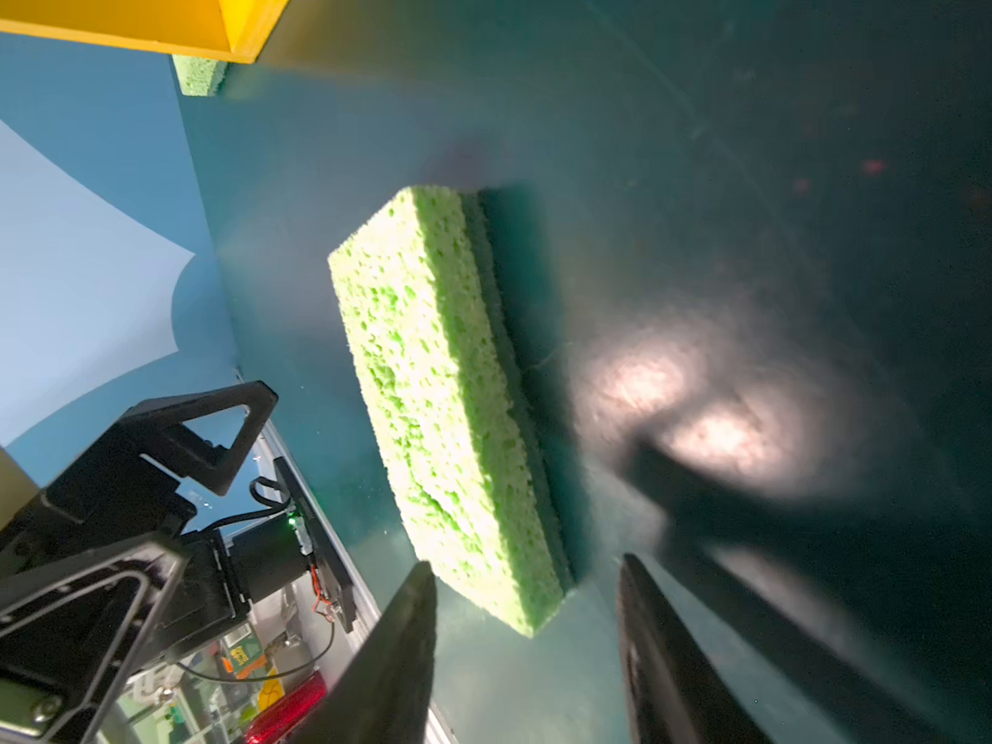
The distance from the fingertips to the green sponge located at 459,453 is 3 cm.
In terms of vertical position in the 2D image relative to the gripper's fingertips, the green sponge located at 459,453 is further up.
